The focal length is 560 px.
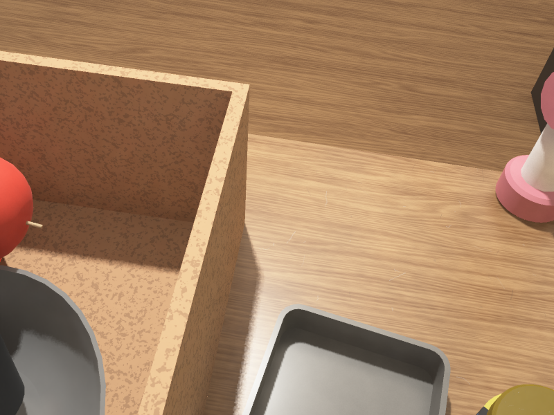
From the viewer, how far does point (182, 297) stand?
0.30 meters

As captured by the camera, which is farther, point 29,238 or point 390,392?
point 29,238

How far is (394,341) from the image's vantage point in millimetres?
450

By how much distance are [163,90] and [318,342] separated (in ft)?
0.80

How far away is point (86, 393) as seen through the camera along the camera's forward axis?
0.35 meters

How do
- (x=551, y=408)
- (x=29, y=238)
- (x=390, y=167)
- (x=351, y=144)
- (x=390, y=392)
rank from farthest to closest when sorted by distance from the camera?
(x=351, y=144)
(x=390, y=167)
(x=29, y=238)
(x=390, y=392)
(x=551, y=408)

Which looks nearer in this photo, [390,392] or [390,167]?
[390,392]

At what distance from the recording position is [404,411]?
441mm

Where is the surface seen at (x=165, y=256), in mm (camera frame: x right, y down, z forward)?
(-104, 46, 523)

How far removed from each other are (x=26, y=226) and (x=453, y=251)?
1.272 feet

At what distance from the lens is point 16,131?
1.596 feet

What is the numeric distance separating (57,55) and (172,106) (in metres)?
1.77

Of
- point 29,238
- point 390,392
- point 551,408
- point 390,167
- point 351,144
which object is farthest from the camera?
point 351,144

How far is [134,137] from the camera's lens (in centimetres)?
47.4

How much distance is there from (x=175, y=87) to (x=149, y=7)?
79.07 inches

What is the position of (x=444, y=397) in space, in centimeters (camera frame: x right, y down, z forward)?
(12.5, 14.2, 41.7)

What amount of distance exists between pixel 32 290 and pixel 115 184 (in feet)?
0.56

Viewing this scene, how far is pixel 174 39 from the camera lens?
2118mm

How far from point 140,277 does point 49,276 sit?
0.08m

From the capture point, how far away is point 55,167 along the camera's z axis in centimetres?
51.5

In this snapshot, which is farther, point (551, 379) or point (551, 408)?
point (551, 379)

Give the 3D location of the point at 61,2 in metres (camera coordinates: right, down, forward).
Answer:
(-0.863, -0.821, 2.232)

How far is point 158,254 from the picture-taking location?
52.4cm
